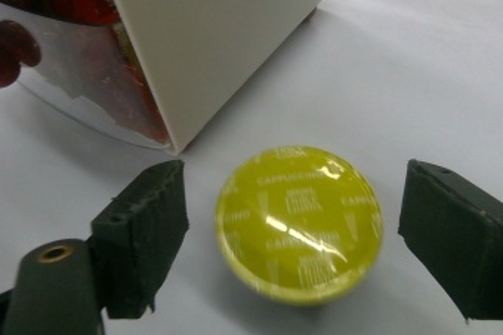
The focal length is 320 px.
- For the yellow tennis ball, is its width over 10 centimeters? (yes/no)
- I don't see any yellow tennis ball in this image.
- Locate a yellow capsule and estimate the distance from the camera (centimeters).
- x=299, y=224, 10.1 centimeters
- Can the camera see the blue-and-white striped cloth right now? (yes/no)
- No.
